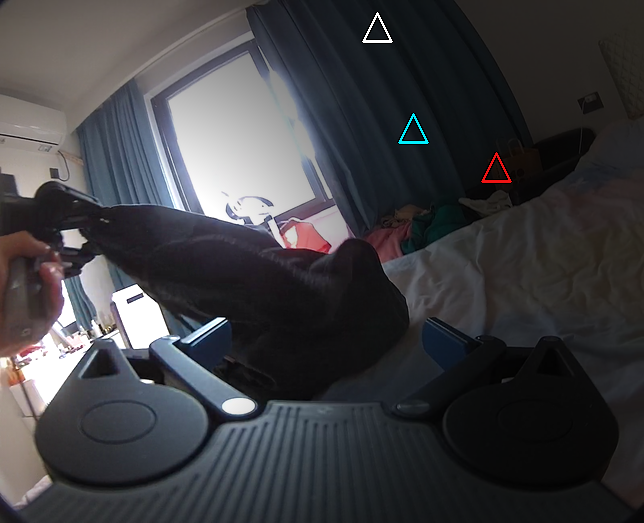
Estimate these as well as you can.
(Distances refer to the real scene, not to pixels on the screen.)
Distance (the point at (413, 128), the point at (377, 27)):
2.4 ft
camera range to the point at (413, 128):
5.4 ft
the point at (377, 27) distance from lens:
5.0 ft
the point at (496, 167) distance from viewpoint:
4.8 ft
